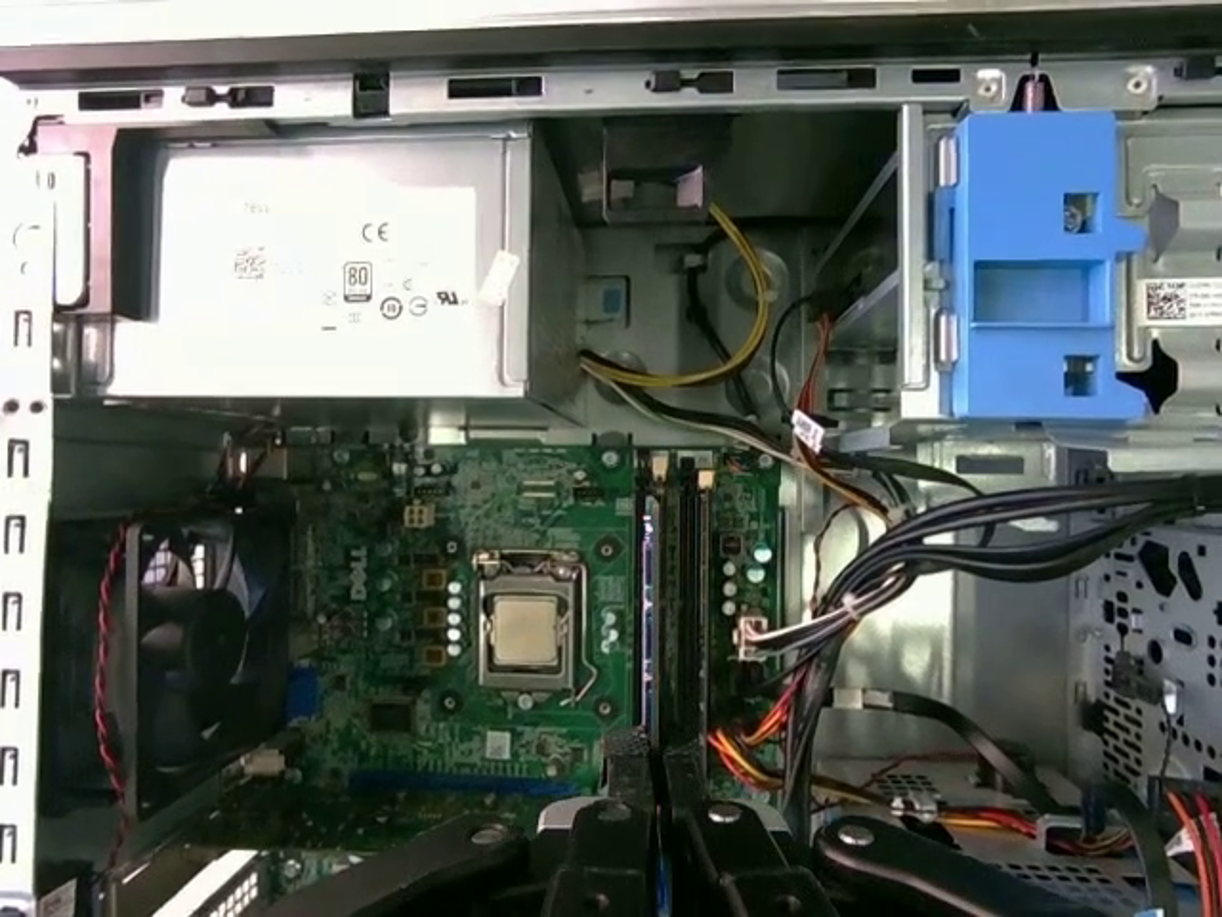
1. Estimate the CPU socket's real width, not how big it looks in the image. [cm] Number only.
4.7
